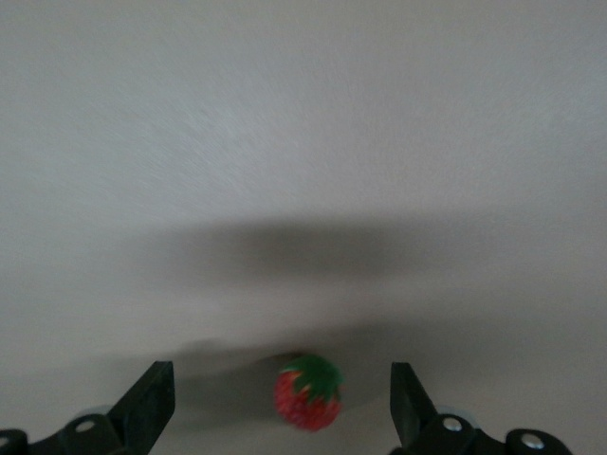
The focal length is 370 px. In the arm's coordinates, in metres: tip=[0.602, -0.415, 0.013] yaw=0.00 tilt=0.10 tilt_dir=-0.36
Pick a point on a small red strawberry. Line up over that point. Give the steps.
Small red strawberry: at (306, 391)
Going straight down, the gripper lands at: (283, 370)
Error right in the picture ≈ 0.009 m
Error up in the picture ≈ -0.005 m
Picture right, in the arm's axes = (cos(yaw), sin(yaw)) = (cos(0.00), sin(0.00)) = (1.000, 0.000)
Picture up, in the arm's axes = (-sin(yaw), cos(yaw)) = (0.000, 1.000)
Move = error right × picture right + error up × picture up = 0.009 × (1.000, 0.000) + (-0.005) × (0.000, 1.000) = (0.009, -0.005) m
Goal = tip + move = (0.602, -0.415) + (0.009, -0.005) = (0.611, -0.420) m
Length of the move = √(0.009² + (-0.005)²) = 0.010 m
Lined up before the move (within 0.02 m)? 0.010 < 0.02, so yes
